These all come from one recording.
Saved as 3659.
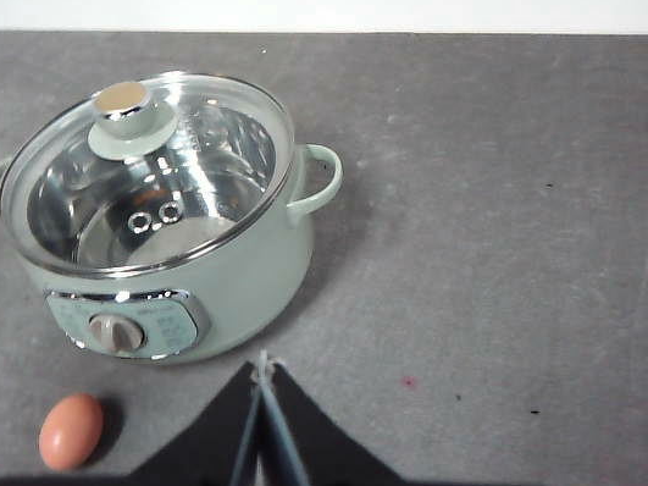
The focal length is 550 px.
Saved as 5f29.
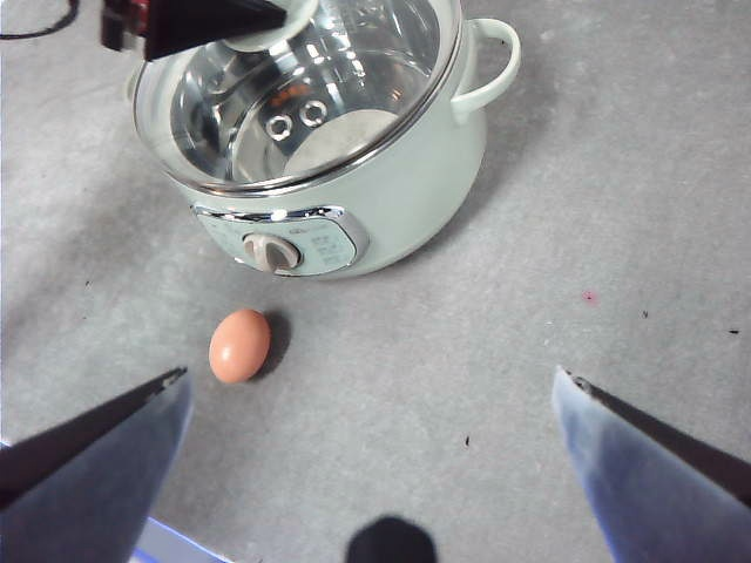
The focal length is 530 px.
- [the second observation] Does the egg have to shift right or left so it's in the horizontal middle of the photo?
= right
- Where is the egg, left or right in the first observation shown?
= left
